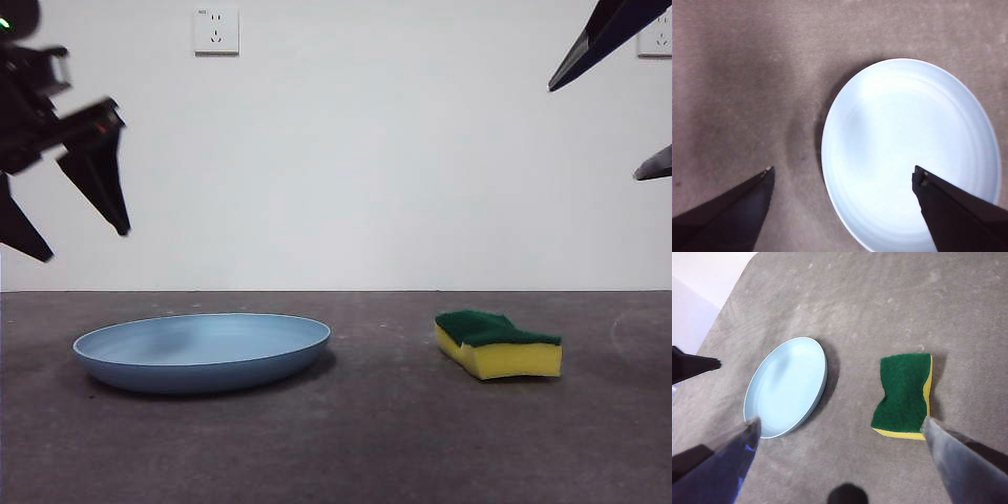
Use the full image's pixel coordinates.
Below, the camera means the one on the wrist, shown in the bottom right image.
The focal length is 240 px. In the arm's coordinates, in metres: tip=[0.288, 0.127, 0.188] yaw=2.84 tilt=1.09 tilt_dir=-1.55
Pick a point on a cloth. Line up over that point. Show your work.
Cloth: pixel (902, 394)
Going straight down, the gripper lands at: (925, 485)
Error right in the picture ≈ 0.002 m
Error up in the picture ≈ 0.091 m
Picture right, in the arm's axes = (cos(yaw), sin(yaw)) = (cos(2.84), sin(2.84)) = (-0.955, 0.297)
Picture up, in the arm's axes = (-sin(yaw), cos(yaw)) = (-0.297, -0.955)
Move = error right × picture right + error up × picture up = 0.002 × (-0.955, 0.297) + 0.091 × (-0.297, -0.955) = (-0.029, -0.086) m
Goal = tip + move = (0.288, 0.127) + (-0.029, -0.086) = (0.259, 0.041) m
Length of the move = √((-0.029)² + (-0.086)²) = 0.091 m
Lined up before moving (within 0.02 m)? 0.091 ≥ 0.02, so no
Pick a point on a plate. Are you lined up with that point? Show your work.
Plate: pixel (788, 386)
Going straight down, the gripper lands at: (925, 485)
Error right in the picture ≈ -0.223 m
Error up in the picture ≈ 0.195 m
Picture right, in the arm's axes = (cos(yaw), sin(yaw)) = (cos(2.84), sin(2.84)) = (-0.955, 0.297)
Picture up, in the arm's axes = (-sin(yaw), cos(yaw)) = (-0.297, -0.955)
Move = error right × picture right + error up × picture up = -0.223 × (-0.955, 0.297) + 0.195 × (-0.297, -0.955) = (0.155, -0.252) m
Goal = tip + move = (0.288, 0.127) + (0.155, -0.252) = (0.443, -0.125) m
Length of the move = √(0.155² + (-0.252)²) = 0.296 m
Lined up (within 0.02 m)? 0.296 ≥ 0.02, so no
